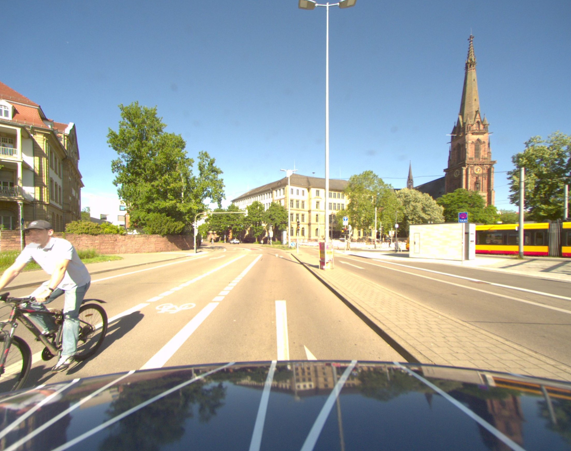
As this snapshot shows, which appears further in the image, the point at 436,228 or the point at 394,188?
the point at 394,188

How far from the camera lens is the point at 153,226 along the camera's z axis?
29.9m

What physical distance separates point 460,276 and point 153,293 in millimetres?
12900

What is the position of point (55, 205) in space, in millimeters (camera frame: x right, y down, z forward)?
(-31998, -2762, 31588)

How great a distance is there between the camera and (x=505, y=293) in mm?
7884

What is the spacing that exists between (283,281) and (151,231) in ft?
85.7

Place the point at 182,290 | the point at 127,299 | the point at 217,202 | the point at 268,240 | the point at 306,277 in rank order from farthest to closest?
the point at 268,240
the point at 217,202
the point at 306,277
the point at 182,290
the point at 127,299

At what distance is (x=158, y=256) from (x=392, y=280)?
897 inches

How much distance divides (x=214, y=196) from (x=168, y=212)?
688 centimetres

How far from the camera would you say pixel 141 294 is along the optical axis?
7350 millimetres

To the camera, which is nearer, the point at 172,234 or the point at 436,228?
the point at 436,228

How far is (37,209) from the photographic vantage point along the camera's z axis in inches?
1113

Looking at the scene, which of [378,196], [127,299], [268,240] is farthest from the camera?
[268,240]

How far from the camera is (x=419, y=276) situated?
11.1 meters

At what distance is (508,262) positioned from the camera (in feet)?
57.1

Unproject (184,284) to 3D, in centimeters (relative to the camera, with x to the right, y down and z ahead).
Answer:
(-410, 237, 922)

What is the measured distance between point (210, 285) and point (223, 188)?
1256 inches

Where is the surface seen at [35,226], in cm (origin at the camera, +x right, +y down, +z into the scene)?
(-3114, 19, 2800)

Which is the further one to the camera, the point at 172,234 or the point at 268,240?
the point at 268,240

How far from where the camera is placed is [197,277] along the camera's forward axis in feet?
36.0

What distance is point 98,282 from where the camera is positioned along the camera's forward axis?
9864mm

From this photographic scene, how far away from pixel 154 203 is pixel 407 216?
68.7 meters

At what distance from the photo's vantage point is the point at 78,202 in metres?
49.4
